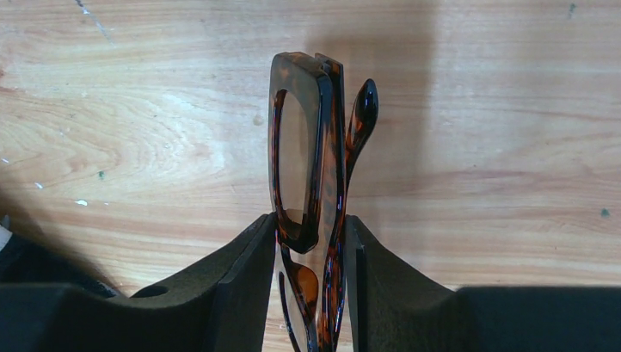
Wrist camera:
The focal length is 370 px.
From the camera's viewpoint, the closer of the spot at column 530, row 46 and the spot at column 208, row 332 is the spot at column 208, row 332.
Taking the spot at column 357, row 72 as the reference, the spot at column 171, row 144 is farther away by 34 mm.
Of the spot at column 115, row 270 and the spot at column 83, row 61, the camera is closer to the spot at column 83, row 61.
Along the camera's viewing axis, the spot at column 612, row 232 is 147 mm out.
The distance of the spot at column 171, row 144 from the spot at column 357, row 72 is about 94 mm.
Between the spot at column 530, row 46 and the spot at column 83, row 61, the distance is 186 mm.
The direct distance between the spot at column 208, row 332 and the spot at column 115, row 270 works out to 191 mm.
